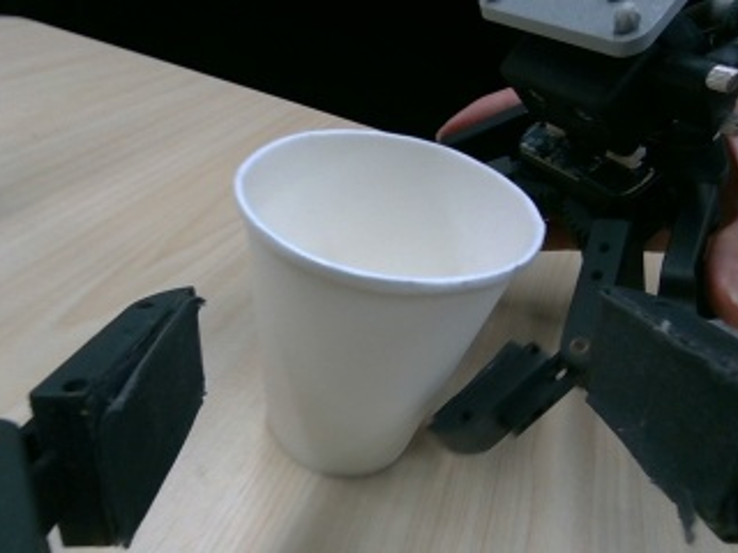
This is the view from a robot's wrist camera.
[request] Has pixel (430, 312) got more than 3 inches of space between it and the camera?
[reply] yes
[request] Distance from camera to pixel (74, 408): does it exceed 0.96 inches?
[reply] yes
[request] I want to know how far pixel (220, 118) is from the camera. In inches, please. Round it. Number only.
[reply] 14
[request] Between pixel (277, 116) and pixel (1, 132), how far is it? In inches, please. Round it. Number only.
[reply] 7
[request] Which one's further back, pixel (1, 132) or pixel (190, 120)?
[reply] pixel (190, 120)
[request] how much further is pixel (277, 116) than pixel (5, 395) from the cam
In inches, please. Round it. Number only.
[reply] 9
